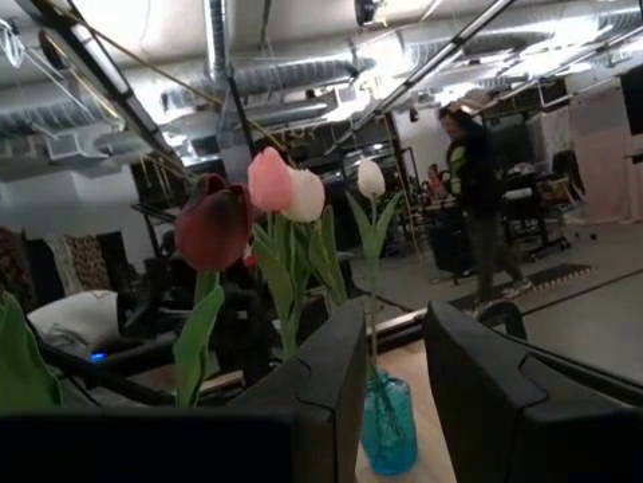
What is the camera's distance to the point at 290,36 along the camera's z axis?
441.7 centimetres

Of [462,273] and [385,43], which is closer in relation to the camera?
[462,273]

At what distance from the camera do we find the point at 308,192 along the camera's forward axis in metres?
0.384

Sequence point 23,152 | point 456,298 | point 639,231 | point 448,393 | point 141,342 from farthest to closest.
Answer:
point 23,152 → point 639,231 → point 456,298 → point 141,342 → point 448,393

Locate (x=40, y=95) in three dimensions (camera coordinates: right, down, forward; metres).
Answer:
(-2.462, -1.281, 4.026)

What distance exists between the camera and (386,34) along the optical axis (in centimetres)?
469.3

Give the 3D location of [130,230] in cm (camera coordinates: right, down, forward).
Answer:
(-209.5, -12.5, 498.5)

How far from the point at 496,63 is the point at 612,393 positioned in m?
5.803

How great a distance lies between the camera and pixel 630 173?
4.399 meters

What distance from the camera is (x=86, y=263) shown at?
4675 mm

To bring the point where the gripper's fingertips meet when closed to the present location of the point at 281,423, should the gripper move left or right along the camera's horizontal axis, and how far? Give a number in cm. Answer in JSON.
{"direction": "left", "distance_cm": 2.3}

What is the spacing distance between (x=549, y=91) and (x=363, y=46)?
2.421 meters

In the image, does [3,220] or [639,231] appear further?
[3,220]

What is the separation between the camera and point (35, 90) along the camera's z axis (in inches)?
158.60

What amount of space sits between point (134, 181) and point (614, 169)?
5.276 m

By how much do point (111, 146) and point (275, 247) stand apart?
5.133 m

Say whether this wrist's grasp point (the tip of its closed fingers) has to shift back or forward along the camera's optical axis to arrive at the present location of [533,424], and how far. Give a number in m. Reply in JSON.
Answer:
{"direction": "back", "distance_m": 0.052}

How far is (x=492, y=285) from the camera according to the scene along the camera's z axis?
3657 mm

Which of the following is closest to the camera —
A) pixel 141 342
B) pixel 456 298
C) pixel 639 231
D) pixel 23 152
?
pixel 141 342

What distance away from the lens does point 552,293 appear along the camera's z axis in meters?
3.174

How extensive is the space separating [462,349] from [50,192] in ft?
18.268

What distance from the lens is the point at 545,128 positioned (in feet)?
15.397

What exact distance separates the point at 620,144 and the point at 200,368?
5.400 metres

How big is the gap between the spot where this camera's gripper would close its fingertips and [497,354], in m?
0.037

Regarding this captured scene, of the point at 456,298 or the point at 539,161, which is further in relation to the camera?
the point at 539,161

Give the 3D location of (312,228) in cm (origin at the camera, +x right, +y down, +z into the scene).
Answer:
(-0.7, -1.1, 38.8)

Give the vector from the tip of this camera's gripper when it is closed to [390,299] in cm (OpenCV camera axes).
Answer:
(61.7, 51.2, 382.0)
